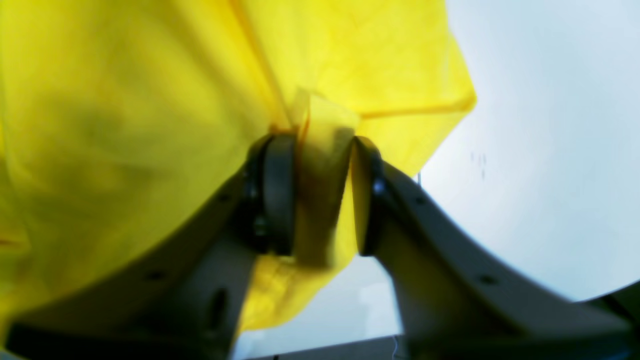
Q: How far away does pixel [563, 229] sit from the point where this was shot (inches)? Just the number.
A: 6.7
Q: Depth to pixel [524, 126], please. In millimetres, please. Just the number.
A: 145
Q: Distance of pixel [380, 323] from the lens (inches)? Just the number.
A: 7.3
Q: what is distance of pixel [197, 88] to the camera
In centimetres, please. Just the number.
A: 11.1
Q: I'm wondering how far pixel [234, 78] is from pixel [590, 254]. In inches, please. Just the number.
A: 9.5
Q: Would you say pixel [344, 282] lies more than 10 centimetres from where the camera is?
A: Yep
